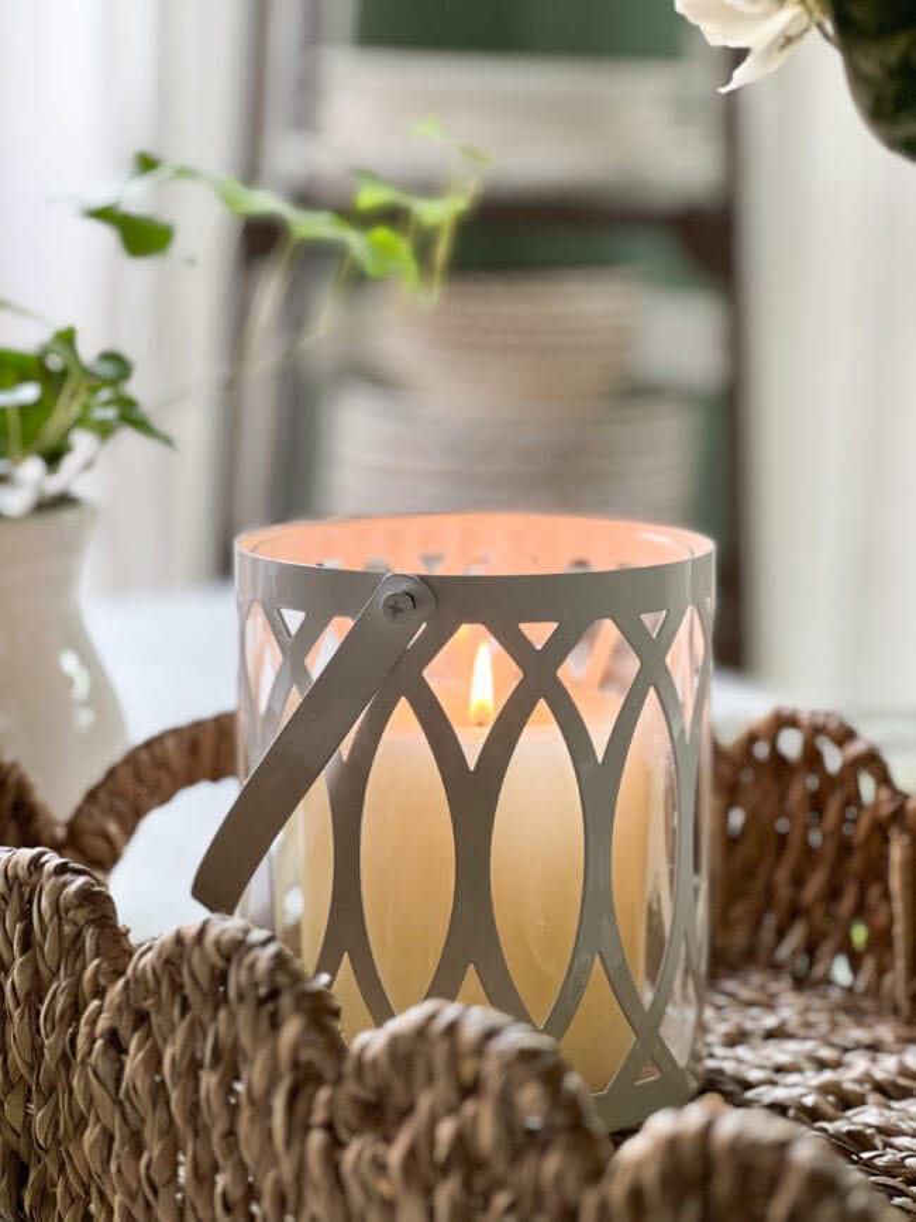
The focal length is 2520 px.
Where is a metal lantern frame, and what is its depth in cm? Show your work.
Pixel: (474, 790)
Edge pixels: (288, 527), (694, 1090)
Size in the image = sqrt((694 - 288)^2 + (1090 - 527)^2) = 694 px
Actual size: about 20.4 cm
Distance = focal length * actual size / size in the image = 2520 * 20.4 / 694 = 74.1 cm
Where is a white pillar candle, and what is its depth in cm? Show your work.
Pixel: (515, 871)
Edge pixels: (299, 816), (646, 914)
Size in the image = sqrt((646 - 299)^2 + (914 - 816)^2) = 361 px
Actual size: about 10.8 cm
Distance = focal length * actual size / size in the image = 2520 * 10.8 / 361 = 75.4 cm
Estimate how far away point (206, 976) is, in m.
0.645
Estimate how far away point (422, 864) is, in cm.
75.4
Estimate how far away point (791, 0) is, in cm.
76.3
